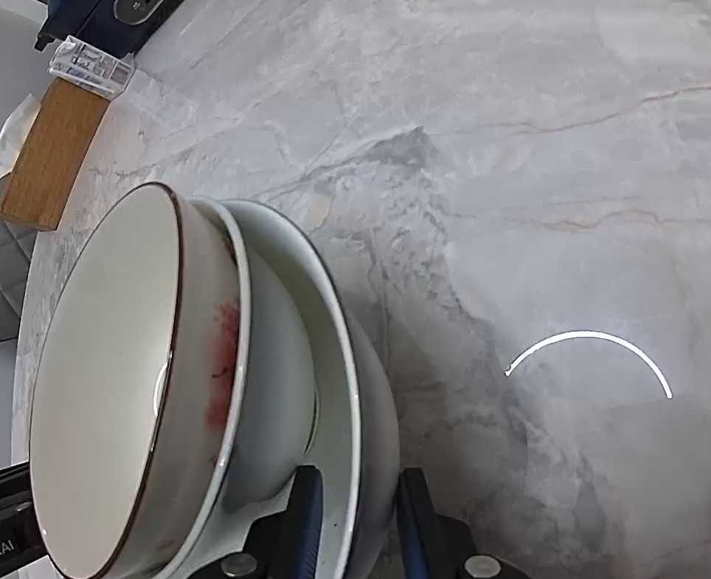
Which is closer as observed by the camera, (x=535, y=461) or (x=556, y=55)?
(x=535, y=461)

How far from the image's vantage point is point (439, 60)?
0.185 meters

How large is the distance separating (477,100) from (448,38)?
0.048 m

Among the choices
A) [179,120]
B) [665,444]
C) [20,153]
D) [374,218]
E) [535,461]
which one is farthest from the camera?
[20,153]

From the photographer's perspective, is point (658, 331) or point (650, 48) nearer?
point (658, 331)

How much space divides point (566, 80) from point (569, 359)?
105 millimetres

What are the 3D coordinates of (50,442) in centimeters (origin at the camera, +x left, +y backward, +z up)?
(11.5, -13.5, -5.2)

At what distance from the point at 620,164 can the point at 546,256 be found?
42 millimetres

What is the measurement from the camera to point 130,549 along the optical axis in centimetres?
8.5

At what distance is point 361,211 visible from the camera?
183 millimetres

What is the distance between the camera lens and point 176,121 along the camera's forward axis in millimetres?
337

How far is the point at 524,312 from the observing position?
5.19 inches

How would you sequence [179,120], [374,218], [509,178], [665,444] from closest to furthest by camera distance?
[665,444] < [509,178] < [374,218] < [179,120]

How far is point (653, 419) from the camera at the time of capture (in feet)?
0.327

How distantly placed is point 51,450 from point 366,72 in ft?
0.717

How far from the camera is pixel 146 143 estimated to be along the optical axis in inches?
14.42

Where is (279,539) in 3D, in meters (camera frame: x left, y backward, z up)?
(0.015, -0.077, -0.048)

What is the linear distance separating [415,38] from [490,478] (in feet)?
0.648

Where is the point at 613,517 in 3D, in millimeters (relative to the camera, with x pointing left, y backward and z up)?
(-71, -97, -59)

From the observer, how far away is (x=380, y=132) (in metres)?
0.191

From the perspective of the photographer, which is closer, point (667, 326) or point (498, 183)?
point (667, 326)

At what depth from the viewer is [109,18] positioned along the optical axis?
18.32 inches
